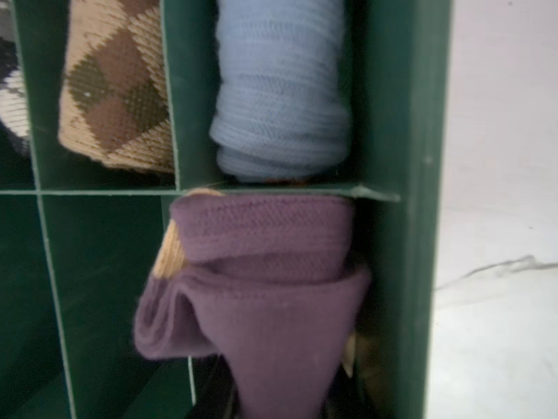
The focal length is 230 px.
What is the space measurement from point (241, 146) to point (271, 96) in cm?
1.6

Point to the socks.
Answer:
(261, 290)

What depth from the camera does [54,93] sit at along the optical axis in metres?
0.085

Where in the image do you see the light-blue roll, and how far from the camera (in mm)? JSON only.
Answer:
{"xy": [279, 91], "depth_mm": 64}

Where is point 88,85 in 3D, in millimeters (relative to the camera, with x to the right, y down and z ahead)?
(-61, -37, 72)

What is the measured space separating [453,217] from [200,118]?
13.0cm

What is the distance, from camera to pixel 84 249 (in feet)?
0.342

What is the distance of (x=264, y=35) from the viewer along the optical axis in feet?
0.200

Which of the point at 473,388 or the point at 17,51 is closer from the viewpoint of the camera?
the point at 17,51

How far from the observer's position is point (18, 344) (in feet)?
0.428

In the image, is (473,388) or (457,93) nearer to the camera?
(457,93)

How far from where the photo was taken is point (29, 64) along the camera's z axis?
0.256 feet

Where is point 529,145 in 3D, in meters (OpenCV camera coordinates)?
(0.119, -0.029, 0.111)

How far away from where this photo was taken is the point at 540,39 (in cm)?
10.3

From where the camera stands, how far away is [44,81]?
0.082m

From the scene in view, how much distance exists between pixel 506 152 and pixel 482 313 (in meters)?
0.078

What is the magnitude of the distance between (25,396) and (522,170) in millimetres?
288

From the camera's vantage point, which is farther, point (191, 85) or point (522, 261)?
point (522, 261)

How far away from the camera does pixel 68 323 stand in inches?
3.91
